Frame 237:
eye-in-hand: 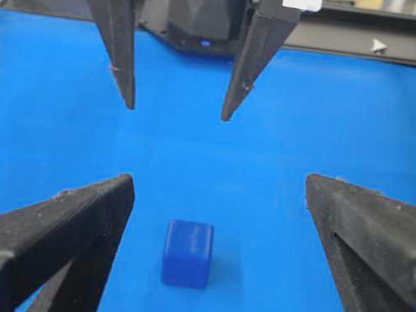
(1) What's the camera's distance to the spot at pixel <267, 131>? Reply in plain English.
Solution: As far as I can tell, the spot at pixel <267, 131> is 626 millimeters from the camera.
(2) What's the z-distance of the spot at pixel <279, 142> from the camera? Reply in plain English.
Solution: The spot at pixel <279, 142> has a depth from the camera of 614 millimeters.
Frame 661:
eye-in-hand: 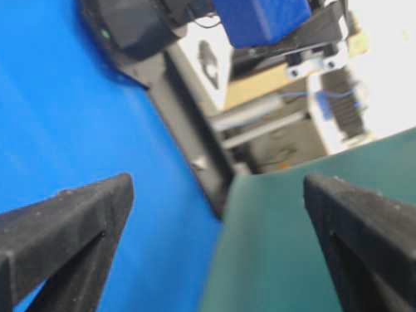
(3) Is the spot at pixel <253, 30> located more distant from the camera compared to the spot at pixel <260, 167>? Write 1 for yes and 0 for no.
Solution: 0
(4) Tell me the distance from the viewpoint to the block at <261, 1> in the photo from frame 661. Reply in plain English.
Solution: The z-distance from the camera to the block at <261, 1> in the photo from frame 661 is 316 millimeters.
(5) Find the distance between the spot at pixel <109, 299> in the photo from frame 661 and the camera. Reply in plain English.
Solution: The z-distance from the camera to the spot at pixel <109, 299> in the photo from frame 661 is 570 millimeters.
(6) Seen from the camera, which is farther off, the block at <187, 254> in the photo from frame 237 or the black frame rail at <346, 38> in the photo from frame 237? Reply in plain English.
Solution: Of the two, the block at <187, 254> in the photo from frame 237 and the black frame rail at <346, 38> in the photo from frame 237, the farther is the black frame rail.
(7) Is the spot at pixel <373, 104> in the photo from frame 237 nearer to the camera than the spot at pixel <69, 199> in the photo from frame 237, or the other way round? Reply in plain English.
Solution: Between the spot at pixel <69, 199> in the photo from frame 237 and the spot at pixel <373, 104> in the photo from frame 237, the one closer to the camera is the spot at pixel <69, 199> in the photo from frame 237.
